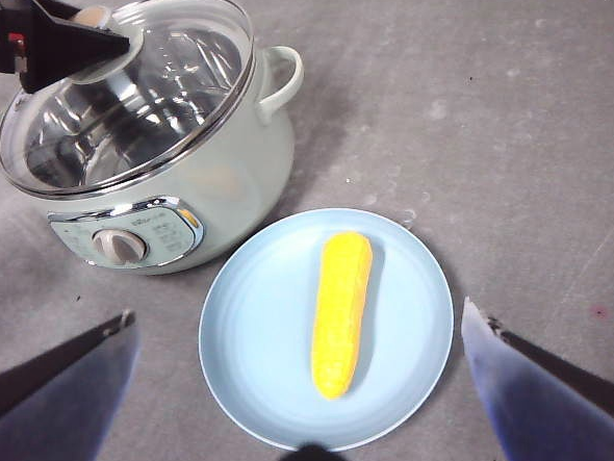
The distance from the camera to the yellow-orange corn at pixel (x=340, y=309) is 35 centimetres.
Relative to the camera, the light-blue plate at pixel (x=256, y=329) sits at a depth of 39 centimetres.
From the viewpoint, the point at (x=454, y=78) is farther than the point at (x=153, y=171) by approximately 17 centimetres.
From where the picture was taken, the point at (x=26, y=372) is about 9 centimetres away.
Going straight from the point at (x=454, y=78) to the yellow-orange corn at pixel (x=340, y=309) covers 30 centimetres.
The range from the camera to the point at (x=570, y=46) is 49 centimetres.
From the lens, the point at (x=129, y=273) is about 42 centimetres away.
The straight-line distance between the point at (x=26, y=372) and the light-blue plate at pixel (x=256, y=329) is 30 centimetres.
